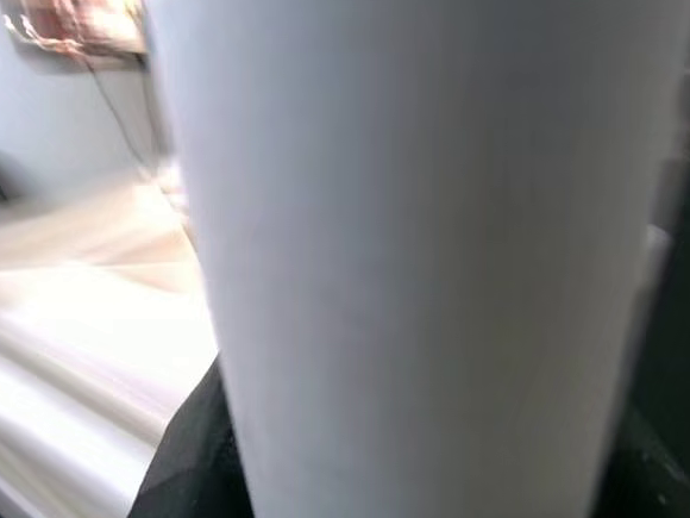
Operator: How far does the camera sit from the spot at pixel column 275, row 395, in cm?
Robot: 5.9 cm
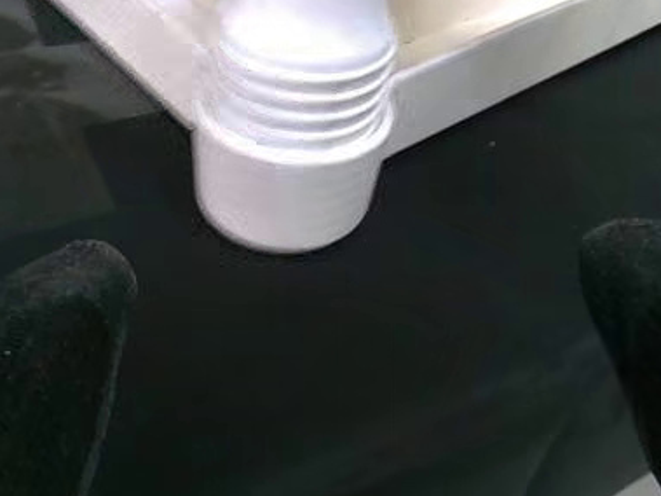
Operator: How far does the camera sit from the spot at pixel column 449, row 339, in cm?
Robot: 17.4 cm
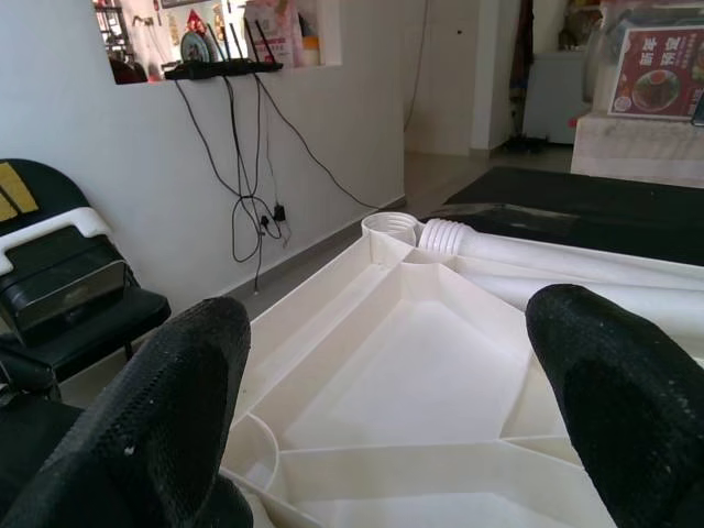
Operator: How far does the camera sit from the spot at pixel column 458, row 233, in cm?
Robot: 34.6 cm
